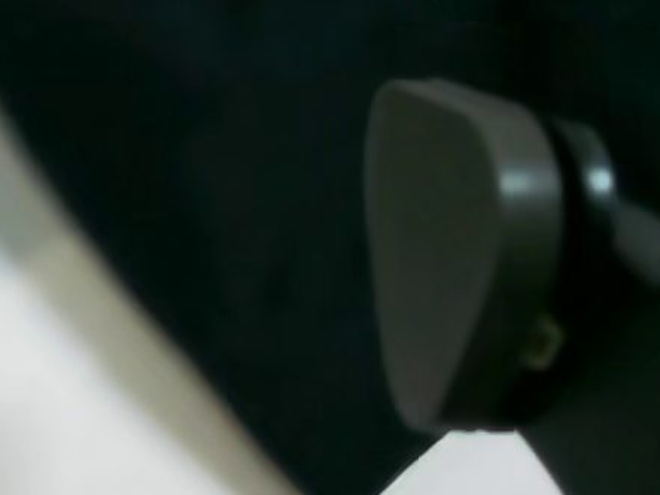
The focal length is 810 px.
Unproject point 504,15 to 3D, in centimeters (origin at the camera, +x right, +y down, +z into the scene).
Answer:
(4.6, -6.4, 23.2)

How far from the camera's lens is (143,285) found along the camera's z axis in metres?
0.203

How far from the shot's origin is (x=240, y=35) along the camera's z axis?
20.4 cm

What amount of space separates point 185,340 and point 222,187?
4.0cm

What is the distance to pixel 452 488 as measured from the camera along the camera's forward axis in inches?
9.07

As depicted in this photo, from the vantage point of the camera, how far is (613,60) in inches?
9.47

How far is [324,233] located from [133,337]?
56 millimetres

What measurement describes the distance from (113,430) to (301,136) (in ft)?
0.295

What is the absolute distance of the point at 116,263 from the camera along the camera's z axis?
20.1 cm

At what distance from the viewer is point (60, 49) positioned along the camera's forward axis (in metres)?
0.189

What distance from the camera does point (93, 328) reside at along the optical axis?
0.204m

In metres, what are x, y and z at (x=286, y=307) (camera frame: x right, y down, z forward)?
(-0.012, 0.015, 0.212)

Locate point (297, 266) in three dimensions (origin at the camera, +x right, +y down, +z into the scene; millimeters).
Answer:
(-9, 5, 212)

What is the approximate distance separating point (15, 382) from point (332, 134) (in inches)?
4.10

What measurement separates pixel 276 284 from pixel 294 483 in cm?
5.1

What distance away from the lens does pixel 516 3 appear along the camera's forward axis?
23.3cm

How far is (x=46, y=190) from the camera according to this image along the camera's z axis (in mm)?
197

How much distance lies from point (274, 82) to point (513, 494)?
0.126 metres
